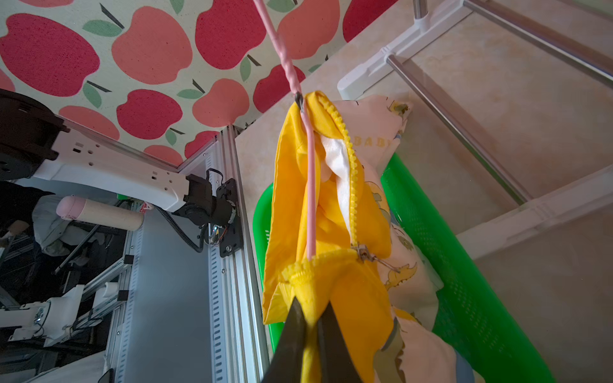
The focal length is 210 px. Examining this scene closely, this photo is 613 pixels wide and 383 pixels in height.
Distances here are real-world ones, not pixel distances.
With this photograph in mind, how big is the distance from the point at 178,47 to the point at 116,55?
137mm

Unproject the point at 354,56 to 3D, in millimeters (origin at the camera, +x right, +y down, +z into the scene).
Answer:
(119, -307, 550)

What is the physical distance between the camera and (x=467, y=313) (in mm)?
244

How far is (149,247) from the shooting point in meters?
0.728

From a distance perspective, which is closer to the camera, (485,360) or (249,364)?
(485,360)

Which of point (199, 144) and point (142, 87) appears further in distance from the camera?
point (199, 144)

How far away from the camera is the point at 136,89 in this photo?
57.2 cm

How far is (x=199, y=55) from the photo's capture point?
1.820ft

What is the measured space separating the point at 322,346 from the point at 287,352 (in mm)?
11

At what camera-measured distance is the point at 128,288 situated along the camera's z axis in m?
0.707

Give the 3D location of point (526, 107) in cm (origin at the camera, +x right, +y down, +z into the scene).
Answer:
(33.3, -10.9, 32.6)

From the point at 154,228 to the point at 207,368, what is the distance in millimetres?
501

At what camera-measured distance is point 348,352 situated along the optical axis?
0.064 meters

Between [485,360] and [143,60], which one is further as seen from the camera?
[143,60]

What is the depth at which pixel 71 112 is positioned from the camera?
0.565 m

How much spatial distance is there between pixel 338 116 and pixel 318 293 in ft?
0.264

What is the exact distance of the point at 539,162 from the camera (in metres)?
0.296

